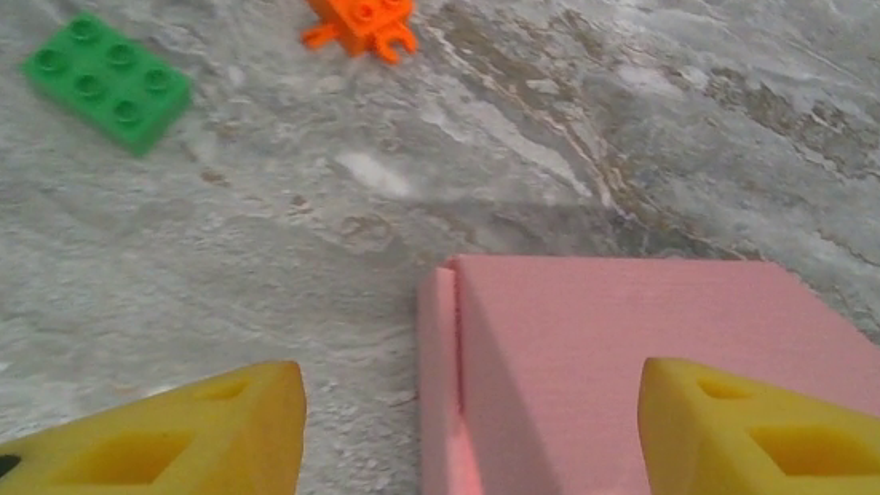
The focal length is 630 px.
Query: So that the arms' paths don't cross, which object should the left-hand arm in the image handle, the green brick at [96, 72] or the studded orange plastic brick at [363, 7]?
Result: the green brick
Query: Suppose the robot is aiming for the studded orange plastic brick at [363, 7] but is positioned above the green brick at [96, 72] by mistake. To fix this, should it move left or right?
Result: right
